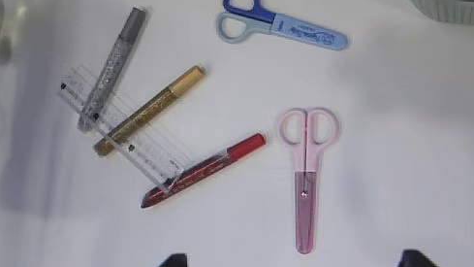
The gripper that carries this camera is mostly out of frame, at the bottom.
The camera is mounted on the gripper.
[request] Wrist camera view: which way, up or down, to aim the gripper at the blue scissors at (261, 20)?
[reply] Up
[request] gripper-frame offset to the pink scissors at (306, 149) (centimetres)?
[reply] Right by 1.9 centimetres / down by 8.3 centimetres / forward by 27.8 centimetres
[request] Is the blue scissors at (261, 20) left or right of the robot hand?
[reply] Left
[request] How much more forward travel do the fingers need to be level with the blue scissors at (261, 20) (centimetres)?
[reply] 34.3 centimetres
